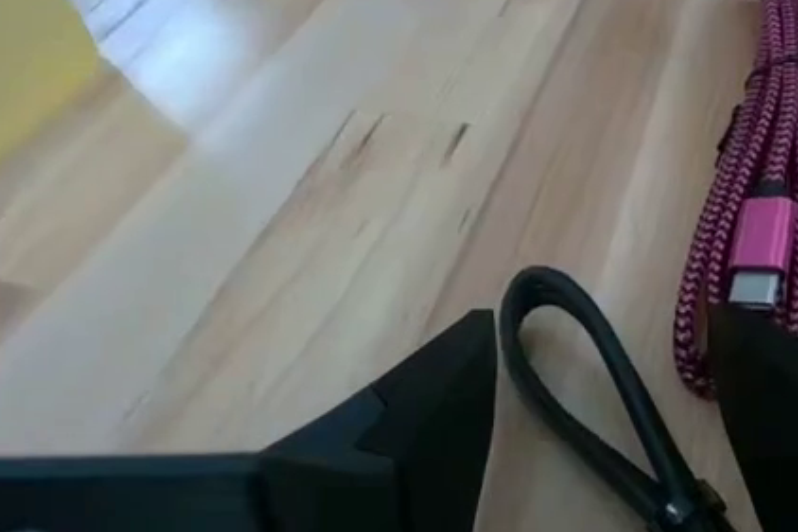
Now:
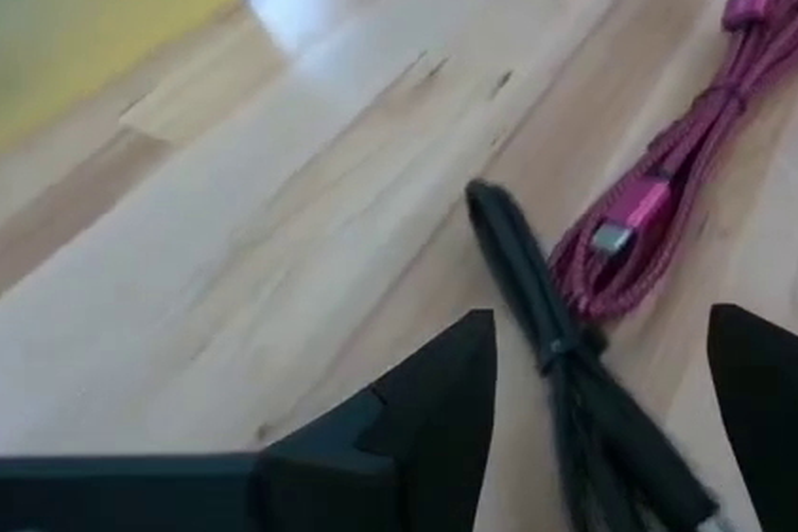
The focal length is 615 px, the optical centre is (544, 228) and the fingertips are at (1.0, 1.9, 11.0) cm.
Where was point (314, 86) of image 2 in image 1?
[222, 170]
